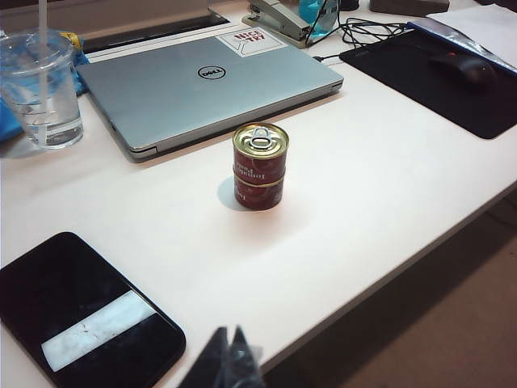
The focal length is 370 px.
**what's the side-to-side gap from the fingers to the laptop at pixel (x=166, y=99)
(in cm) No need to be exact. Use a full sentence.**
The left/right gap between the gripper fingers and the laptop at pixel (x=166, y=99) measures 13 cm to the left.

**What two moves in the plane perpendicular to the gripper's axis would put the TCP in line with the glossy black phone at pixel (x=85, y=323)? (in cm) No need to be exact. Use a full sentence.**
It's 13 cm to the left and 14 cm down in the gripper's frame.

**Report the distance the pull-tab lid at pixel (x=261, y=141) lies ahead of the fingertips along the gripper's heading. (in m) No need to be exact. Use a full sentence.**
Projected onto the approach axis, the distance from the fingertips to the pull-tab lid at pixel (x=261, y=141) comes to 0.27 m.

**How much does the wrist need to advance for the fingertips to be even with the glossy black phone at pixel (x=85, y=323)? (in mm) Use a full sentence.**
The approach depth from the fingertips to the glossy black phone at pixel (x=85, y=323) is about 131 mm.

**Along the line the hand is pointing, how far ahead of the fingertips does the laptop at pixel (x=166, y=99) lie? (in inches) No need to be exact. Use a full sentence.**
The forward distance from the fingertips along the tool axis to the laptop at pixel (x=166, y=99) is 16 in.

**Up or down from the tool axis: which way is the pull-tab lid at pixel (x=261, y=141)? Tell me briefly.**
Shift down.

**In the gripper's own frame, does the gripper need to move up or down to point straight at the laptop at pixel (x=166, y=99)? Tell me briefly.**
Shift down.

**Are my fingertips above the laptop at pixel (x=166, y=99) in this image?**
No.

